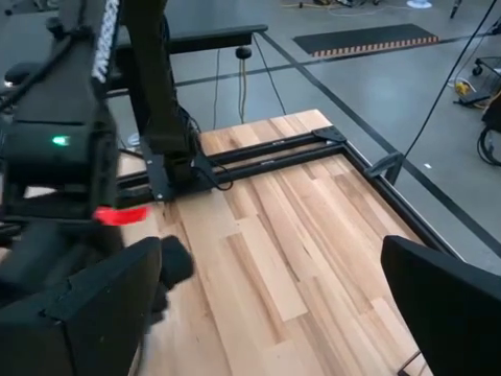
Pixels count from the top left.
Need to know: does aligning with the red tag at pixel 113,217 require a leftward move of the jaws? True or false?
True.
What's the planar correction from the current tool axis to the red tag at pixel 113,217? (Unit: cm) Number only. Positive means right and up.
-11.2, -5.7
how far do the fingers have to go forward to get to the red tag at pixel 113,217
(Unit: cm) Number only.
14.3
